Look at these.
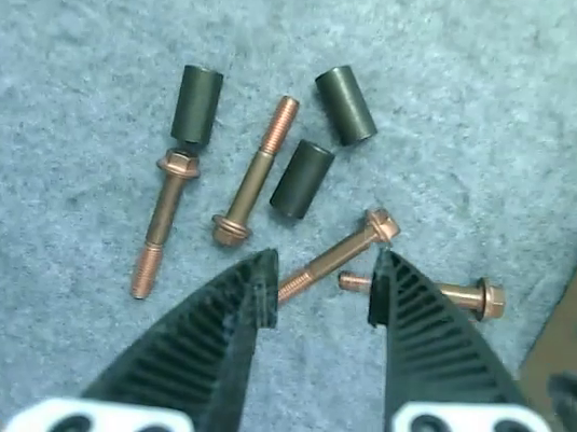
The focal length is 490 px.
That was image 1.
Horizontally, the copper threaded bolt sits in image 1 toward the left.
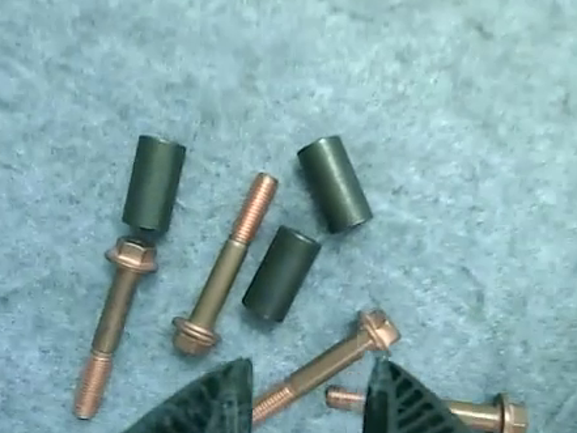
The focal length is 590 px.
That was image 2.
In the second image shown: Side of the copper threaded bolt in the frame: left.
